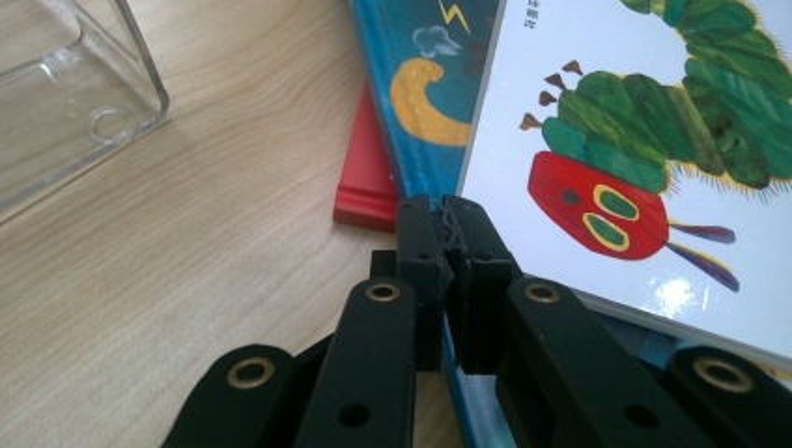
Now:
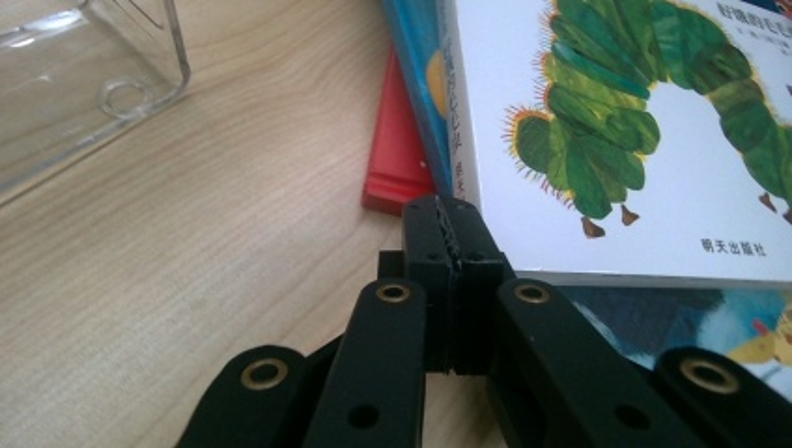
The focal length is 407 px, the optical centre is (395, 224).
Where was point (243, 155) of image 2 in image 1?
[219, 174]
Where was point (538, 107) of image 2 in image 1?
moved
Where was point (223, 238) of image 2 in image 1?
[196, 253]
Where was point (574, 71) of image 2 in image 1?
moved
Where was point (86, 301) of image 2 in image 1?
[65, 315]
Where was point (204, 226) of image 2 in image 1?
[179, 243]
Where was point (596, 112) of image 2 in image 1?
moved
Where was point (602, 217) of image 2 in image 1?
moved
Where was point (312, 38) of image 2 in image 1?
[291, 59]
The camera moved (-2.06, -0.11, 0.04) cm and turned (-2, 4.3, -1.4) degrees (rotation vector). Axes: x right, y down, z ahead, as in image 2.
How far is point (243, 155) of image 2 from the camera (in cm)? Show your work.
In image 1: (219, 174)
Lens distortion: small
Without the rotation = (219, 174) rotated by (2, -4.3, 1.4) degrees = (182, 153)
Shift in x = 182 - 243 = -61 px
Pixels from centre = 182 - 395 = -213 px
Depth = (focal length · move right - pixels from centre · move ahead) / shift = (407 · (-2.06) - (-213) · 0.04) / (-61) = (-838.42 - (-8.52)) / (-61) = -829.9 / (-61) = 13.6 cm
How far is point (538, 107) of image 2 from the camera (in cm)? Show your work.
In image 1: it moved, so can't triangulate
Depth ≈ 11.3 cm
